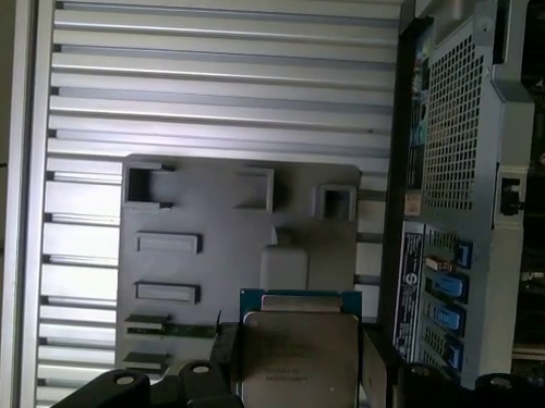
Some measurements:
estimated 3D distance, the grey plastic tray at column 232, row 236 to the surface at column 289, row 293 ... 23.8 cm
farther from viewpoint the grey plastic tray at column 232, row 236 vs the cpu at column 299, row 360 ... the grey plastic tray
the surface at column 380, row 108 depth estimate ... 39.9 cm
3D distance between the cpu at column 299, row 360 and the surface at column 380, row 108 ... 29.7 cm
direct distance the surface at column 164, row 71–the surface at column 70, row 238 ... 18.1 cm
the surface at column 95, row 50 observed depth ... 39.9 cm
